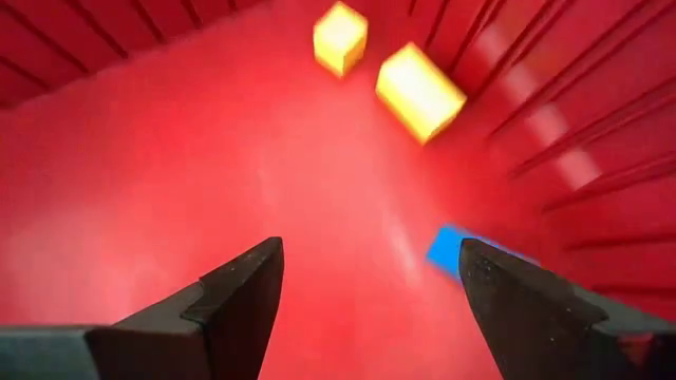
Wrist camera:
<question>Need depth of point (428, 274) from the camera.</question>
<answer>23.8 centimeters.</answer>
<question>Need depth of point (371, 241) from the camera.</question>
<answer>24.1 centimeters.</answer>
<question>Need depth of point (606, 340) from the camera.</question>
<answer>5.4 centimeters.</answer>
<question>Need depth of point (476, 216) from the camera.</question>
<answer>24.7 centimeters.</answer>
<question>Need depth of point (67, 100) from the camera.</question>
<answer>25.8 centimeters.</answer>
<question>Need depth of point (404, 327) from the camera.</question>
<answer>22.8 centimeters.</answer>
